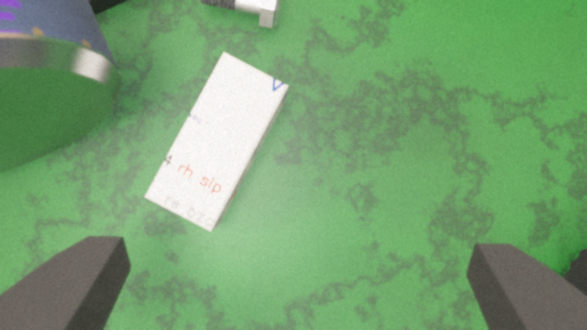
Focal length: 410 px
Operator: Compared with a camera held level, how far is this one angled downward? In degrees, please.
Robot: 86
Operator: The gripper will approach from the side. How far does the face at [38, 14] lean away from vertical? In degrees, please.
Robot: 29
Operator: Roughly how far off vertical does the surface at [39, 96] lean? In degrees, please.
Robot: 0
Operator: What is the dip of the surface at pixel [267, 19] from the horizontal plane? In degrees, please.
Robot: 60
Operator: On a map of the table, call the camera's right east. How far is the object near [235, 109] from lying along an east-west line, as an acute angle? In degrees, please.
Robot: 62
